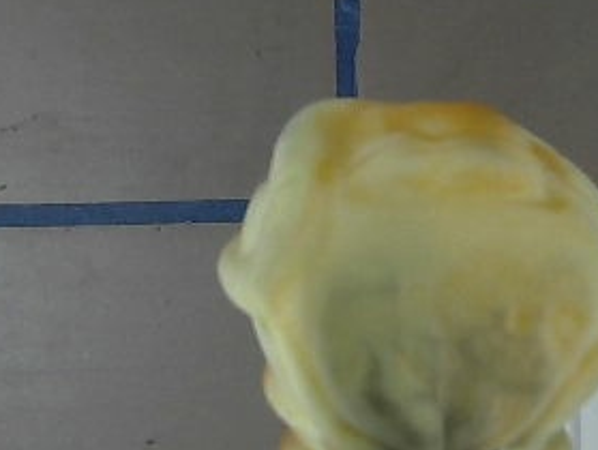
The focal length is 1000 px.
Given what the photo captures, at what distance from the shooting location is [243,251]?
0.168 metres

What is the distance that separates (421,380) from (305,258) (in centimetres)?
2.5

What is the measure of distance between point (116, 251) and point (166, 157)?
0.155ft

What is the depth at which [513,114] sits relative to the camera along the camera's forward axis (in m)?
0.405

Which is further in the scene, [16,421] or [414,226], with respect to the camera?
[16,421]

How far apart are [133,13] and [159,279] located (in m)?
0.114

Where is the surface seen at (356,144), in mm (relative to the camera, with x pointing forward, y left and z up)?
(159, -9, 13)

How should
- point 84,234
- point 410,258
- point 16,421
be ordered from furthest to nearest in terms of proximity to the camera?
point 16,421, point 84,234, point 410,258

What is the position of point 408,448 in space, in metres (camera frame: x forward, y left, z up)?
(0.150, -0.016, -0.033)

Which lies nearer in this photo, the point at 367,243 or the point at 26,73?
the point at 367,243

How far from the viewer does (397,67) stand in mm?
400

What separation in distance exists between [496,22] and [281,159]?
9.82 inches

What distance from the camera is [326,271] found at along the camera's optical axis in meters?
0.152

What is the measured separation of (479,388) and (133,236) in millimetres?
294

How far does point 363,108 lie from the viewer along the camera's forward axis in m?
0.167

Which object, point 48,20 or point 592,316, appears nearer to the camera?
point 592,316

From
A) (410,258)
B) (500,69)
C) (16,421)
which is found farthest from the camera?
(16,421)

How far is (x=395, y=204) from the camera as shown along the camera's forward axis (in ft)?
0.497

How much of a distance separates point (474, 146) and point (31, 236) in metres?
0.308

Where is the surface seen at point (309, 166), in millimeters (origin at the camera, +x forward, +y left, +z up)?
(160, -2, 9)

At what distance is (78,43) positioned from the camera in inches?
15.81

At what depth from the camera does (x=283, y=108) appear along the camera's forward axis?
407 mm

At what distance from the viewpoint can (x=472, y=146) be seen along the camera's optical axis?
15.7 centimetres
